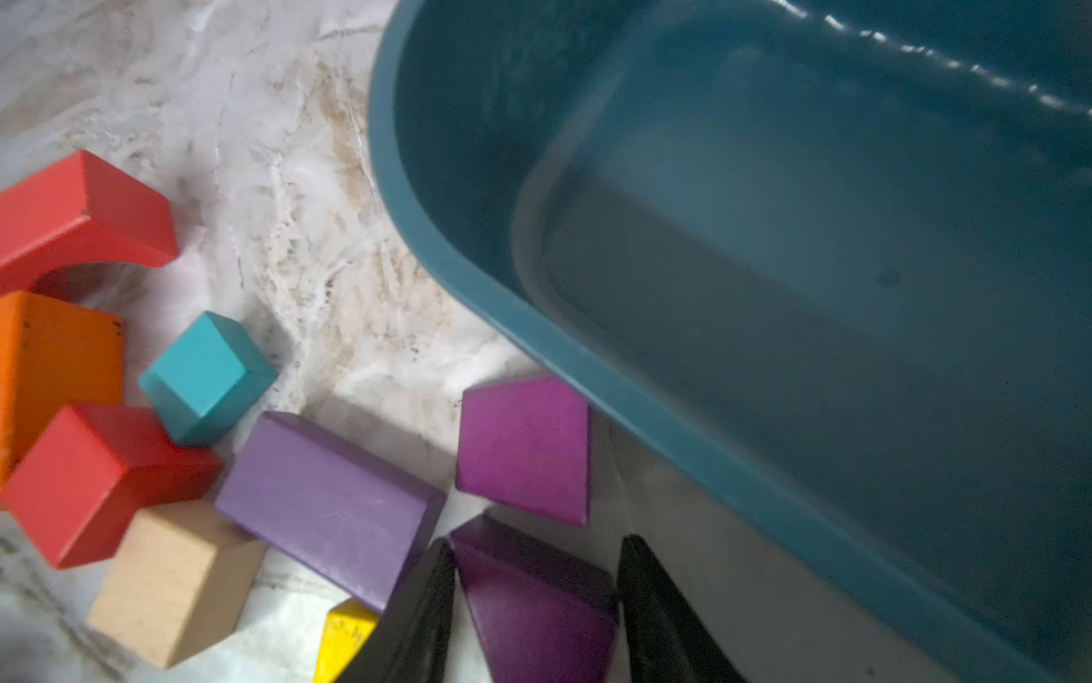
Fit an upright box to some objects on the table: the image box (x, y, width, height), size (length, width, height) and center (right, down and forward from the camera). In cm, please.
natural wood block: [88, 501, 178, 168]; [3.2, 3.1, 2.0]; [-10.3, 6.3, 11.1] cm

